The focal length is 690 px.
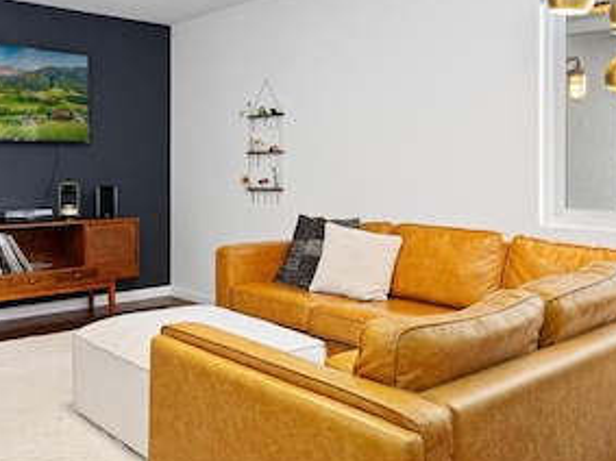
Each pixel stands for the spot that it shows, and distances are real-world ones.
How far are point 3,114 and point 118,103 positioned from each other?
1057 mm

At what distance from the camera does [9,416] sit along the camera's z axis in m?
3.03

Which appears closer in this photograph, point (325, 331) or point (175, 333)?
point (175, 333)

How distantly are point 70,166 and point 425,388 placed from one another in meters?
4.32

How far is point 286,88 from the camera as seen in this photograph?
4919mm

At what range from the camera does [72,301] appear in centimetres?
532

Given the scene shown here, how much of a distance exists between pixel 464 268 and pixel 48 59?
3.36 metres

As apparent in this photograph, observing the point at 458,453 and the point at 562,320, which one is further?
the point at 562,320

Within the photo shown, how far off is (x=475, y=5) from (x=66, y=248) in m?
3.33

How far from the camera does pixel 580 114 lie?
373 cm

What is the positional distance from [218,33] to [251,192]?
1337 millimetres

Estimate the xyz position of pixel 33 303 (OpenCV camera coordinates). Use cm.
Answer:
(-213, 57, 513)

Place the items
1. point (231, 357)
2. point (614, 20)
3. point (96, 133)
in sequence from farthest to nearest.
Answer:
point (96, 133)
point (614, 20)
point (231, 357)

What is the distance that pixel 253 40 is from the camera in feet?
16.8

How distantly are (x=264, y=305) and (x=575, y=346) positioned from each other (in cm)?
208

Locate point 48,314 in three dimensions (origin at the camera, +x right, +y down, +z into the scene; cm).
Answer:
(-199, 65, 510)

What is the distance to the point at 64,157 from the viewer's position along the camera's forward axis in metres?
5.17

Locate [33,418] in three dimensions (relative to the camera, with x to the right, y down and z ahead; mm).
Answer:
(-1244, 852, 3027)

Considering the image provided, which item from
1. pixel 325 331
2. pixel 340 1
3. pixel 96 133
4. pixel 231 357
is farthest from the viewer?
pixel 96 133

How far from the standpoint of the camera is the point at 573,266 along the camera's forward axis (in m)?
3.37

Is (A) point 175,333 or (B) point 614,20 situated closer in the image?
(A) point 175,333

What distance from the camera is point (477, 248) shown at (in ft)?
12.1

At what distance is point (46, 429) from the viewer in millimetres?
2919
